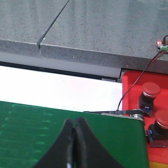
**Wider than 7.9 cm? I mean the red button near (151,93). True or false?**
False.

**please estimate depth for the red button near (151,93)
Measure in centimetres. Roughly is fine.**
Estimated at 40 cm.

